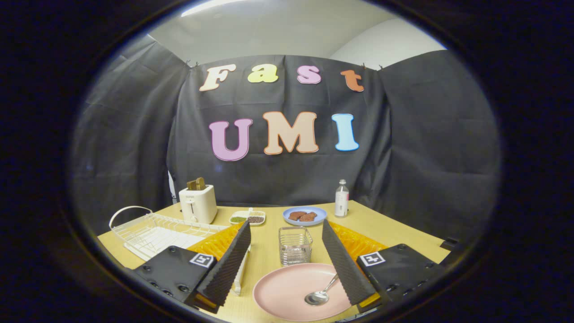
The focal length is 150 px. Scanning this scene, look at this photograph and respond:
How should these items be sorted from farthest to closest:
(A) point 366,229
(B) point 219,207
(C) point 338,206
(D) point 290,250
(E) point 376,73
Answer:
(E) point 376,73 > (B) point 219,207 > (C) point 338,206 > (A) point 366,229 > (D) point 290,250

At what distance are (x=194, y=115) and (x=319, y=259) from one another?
1.141 m

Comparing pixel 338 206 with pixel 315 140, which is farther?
pixel 315 140

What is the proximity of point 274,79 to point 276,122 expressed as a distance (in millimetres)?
403

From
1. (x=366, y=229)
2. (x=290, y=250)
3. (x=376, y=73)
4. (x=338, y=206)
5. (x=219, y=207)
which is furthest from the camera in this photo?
(x=376, y=73)

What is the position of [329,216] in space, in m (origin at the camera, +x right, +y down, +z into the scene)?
(0.196, 0.270, 0.658)

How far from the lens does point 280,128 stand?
36.60 inches

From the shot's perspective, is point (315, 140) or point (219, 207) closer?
point (219, 207)

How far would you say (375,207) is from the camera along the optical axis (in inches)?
39.23

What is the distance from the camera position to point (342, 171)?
0.988 metres

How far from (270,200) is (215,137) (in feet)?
1.998

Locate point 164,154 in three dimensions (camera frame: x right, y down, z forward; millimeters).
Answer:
(-918, -112, 778)

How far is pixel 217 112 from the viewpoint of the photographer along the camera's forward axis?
2.781 feet

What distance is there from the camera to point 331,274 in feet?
0.778

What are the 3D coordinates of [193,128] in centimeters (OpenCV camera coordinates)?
(-66.4, -30.7, 81.9)

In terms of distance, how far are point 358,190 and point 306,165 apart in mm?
455

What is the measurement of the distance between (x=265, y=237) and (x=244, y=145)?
655 mm

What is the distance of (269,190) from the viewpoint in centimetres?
95.2

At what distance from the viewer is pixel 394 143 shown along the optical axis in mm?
955

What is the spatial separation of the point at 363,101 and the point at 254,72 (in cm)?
90.9

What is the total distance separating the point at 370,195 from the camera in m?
1.007

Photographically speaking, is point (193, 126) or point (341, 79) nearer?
point (193, 126)

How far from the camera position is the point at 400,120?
0.860 m
